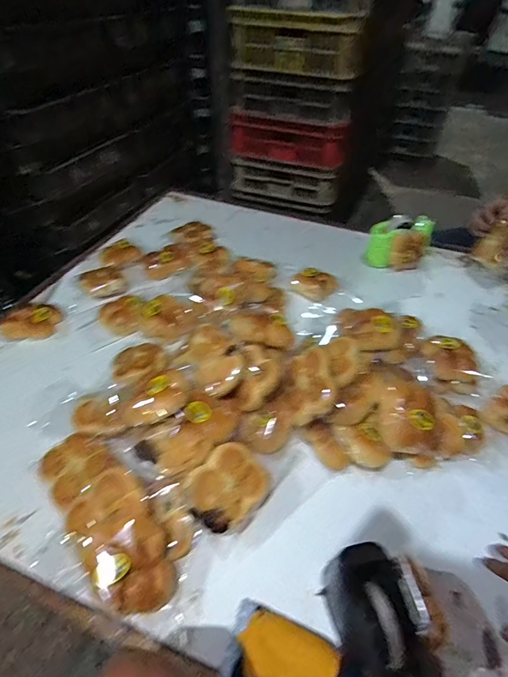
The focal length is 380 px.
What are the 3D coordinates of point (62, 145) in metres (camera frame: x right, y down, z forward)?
(-0.469, -0.473, 0.952)

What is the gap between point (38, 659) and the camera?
677mm

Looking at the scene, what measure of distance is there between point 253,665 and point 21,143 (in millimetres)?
1084

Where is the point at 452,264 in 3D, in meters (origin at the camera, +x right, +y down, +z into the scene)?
(0.587, -0.217, 1.131)

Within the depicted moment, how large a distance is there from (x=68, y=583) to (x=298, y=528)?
1.131ft

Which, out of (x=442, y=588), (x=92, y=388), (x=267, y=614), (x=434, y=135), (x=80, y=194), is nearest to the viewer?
(x=267, y=614)

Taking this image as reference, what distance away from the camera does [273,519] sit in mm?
599

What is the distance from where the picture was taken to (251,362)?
70.0cm

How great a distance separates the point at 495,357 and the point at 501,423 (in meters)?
0.261

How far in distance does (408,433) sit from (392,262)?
0.627 meters

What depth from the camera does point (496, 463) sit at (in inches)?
25.95

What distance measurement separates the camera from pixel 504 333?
92.4 cm

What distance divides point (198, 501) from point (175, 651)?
184 mm

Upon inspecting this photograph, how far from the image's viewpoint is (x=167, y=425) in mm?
609

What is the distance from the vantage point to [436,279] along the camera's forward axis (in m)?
1.061

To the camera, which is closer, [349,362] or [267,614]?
[267,614]

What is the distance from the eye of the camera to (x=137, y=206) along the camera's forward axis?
4.089ft

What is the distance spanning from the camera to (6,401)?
0.747 m

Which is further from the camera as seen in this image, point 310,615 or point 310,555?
point 310,555

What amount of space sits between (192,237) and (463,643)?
1.057m

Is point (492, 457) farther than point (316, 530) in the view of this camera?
Yes

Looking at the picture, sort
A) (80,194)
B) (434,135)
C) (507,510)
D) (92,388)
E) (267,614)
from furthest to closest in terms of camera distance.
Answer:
(434,135) → (80,194) → (92,388) → (507,510) → (267,614)

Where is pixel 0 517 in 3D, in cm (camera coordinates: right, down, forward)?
(-39.9, 28.4, 59.6)
